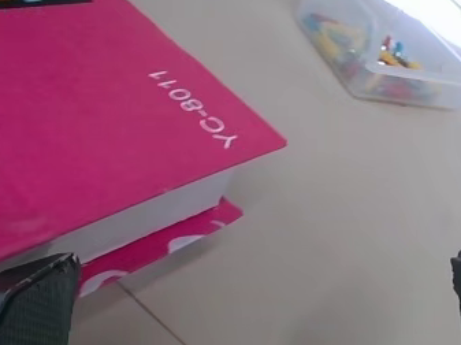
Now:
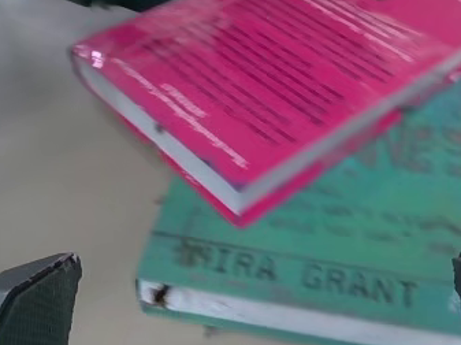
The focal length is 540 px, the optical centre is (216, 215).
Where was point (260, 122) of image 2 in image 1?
out of view
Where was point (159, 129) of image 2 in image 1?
out of view
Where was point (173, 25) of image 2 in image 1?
out of view
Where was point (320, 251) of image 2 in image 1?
out of view
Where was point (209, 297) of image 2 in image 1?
out of view
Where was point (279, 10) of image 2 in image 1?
out of view
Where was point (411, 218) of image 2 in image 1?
out of view
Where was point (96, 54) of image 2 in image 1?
out of view
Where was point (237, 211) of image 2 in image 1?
out of view
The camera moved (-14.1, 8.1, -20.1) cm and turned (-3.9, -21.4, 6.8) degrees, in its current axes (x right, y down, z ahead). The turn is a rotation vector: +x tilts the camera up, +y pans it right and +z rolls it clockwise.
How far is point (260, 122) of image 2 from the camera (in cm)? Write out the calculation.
Match in image 1: out of view, so can't triangulate
Estimated depth ≈ 27.3 cm
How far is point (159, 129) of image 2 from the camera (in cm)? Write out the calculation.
Match in image 1: out of view, so can't triangulate
Estimated depth ≈ 27.9 cm
